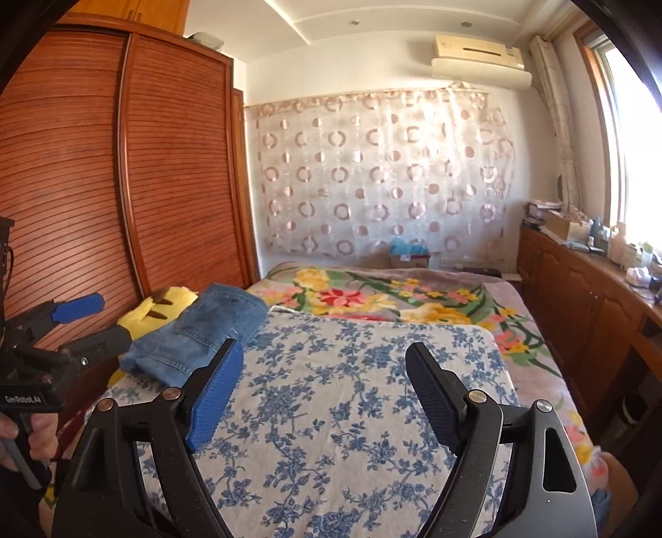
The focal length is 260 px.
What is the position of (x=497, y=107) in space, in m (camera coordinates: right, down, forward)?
(1.407, -1.352, 1.368)

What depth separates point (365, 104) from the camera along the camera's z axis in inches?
68.01

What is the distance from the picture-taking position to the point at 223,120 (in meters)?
1.132

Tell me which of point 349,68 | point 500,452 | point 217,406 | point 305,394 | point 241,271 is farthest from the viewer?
point 349,68

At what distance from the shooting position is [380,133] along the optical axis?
1.789 m

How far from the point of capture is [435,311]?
104.7 cm

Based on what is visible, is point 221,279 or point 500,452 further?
point 221,279

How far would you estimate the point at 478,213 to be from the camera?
68.23 inches

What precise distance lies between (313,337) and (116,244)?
31.72 inches

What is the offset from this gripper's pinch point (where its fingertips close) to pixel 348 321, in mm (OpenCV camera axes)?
(51, 63, 406)

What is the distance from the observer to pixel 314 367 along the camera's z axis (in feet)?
1.335

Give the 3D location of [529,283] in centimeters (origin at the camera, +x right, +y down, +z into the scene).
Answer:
(160.5, 7.3, 151.1)

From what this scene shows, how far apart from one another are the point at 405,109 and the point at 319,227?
4.194 ft

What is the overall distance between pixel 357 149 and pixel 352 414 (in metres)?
2.006

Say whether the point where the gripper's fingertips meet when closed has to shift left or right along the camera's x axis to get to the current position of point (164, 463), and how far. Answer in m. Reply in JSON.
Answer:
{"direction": "left", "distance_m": 0.042}

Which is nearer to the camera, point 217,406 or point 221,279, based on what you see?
point 217,406

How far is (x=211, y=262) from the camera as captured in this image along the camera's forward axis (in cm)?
119.6

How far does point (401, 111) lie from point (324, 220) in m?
1.163

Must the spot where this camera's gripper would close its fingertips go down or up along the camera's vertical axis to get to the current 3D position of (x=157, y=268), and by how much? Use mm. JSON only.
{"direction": "up", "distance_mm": 61}

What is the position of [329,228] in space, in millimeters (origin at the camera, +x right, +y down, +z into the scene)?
(54, -399, 2207)

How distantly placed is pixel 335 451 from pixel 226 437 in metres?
0.144

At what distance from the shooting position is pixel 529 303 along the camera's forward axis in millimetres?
1482

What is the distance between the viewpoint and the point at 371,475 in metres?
0.216

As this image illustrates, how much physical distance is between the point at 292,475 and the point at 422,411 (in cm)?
18.9

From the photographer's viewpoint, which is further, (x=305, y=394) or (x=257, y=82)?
(x=257, y=82)

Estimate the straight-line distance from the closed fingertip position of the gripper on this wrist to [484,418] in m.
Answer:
0.087

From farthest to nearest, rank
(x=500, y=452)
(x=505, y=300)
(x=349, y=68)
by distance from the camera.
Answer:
(x=349, y=68) > (x=505, y=300) > (x=500, y=452)
